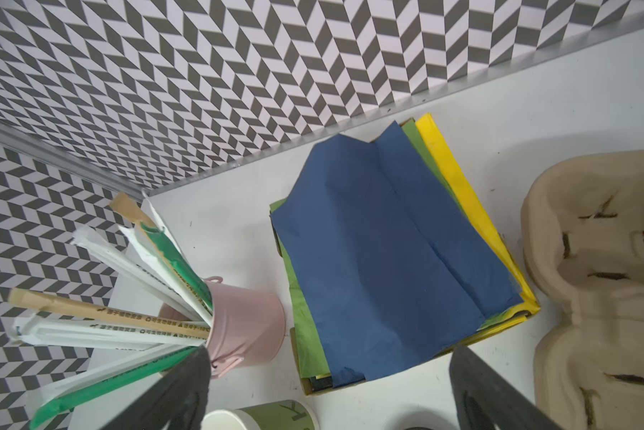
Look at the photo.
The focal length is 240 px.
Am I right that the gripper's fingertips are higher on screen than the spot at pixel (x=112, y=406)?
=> yes
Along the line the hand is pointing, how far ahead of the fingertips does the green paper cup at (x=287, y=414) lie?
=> 0.067 m
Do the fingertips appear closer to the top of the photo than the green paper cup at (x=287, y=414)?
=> yes
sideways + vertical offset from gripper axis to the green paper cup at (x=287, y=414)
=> 0.029 m to the left, 0.169 m down
